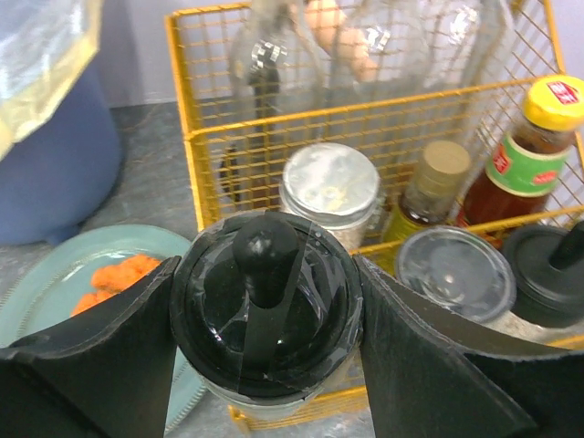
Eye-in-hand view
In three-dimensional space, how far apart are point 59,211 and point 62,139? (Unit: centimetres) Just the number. 7.9
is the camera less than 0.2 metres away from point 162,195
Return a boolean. false
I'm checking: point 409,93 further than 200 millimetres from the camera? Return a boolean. true
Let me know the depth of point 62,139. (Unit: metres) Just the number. 0.335
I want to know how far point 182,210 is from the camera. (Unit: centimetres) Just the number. 44.7
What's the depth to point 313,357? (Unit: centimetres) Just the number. 11.0
